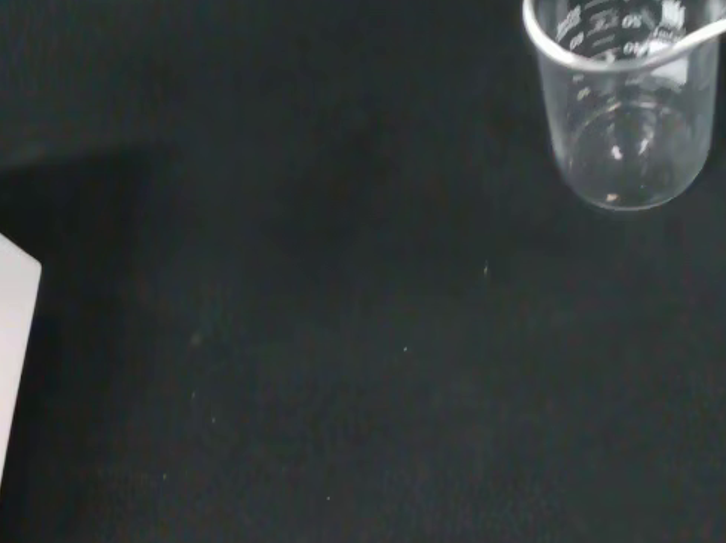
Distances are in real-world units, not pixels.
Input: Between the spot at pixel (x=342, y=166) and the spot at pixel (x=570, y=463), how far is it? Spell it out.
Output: fourteen centimetres
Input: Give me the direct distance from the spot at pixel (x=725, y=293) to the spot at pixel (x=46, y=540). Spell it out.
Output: twenty-three centimetres
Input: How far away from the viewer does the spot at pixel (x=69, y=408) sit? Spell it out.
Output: thirty-two centimetres
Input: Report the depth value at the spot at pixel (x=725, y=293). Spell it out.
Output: twenty-eight centimetres
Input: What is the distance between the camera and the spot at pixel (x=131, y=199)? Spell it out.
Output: thirty-six centimetres
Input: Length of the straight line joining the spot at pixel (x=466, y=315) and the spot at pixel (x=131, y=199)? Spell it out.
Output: fifteen centimetres
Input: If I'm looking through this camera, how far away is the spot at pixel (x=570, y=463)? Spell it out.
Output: twenty-seven centimetres
